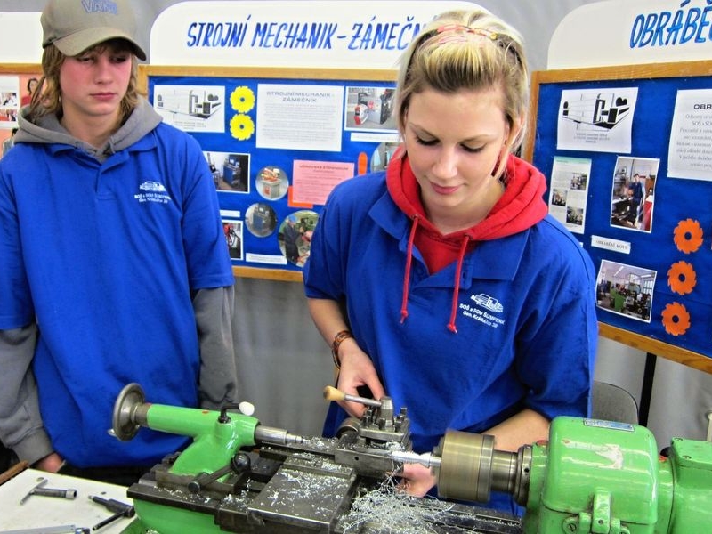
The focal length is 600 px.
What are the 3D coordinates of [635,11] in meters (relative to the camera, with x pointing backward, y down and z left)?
(-1.73, -0.74, -0.81)

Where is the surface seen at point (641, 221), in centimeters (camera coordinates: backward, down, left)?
(-172, -13, -82)

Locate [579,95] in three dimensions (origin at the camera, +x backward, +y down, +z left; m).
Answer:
(-1.84, -0.53, -0.69)

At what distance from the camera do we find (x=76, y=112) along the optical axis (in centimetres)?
155

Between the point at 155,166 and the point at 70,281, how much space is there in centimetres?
36

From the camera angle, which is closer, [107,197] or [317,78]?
[107,197]

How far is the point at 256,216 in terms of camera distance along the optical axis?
2.44 meters

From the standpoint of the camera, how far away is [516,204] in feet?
3.87

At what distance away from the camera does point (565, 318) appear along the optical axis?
115cm

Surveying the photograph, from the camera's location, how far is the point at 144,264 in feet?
5.15

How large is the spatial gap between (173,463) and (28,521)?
465 millimetres

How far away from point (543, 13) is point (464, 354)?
1.46m

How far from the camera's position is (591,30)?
1.84 metres

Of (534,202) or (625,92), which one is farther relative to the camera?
(625,92)

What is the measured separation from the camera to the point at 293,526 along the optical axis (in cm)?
83

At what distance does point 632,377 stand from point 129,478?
1.69 meters

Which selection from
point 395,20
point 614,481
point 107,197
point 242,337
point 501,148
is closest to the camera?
point 614,481

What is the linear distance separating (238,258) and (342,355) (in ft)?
4.07

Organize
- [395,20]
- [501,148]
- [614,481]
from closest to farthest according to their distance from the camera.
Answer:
[614,481]
[501,148]
[395,20]

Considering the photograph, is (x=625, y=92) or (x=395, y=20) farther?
(x=395, y=20)

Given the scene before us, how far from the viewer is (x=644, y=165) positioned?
1691 millimetres

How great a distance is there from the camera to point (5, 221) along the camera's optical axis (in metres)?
1.49

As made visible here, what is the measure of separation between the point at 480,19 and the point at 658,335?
110 centimetres
